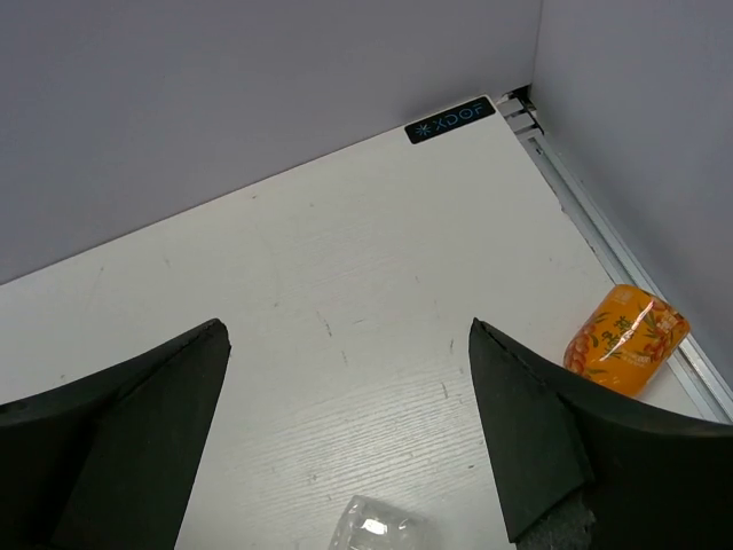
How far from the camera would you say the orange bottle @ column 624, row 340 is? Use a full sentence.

Looking through the camera, the orange bottle @ column 624, row 340 is about 33.9 centimeters away.

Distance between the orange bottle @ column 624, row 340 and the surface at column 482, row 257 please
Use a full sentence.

The 3D distance between the orange bottle @ column 624, row 340 and the surface at column 482, row 257 comes to 16.5 centimeters.

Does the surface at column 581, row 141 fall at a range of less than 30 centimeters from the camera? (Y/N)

N

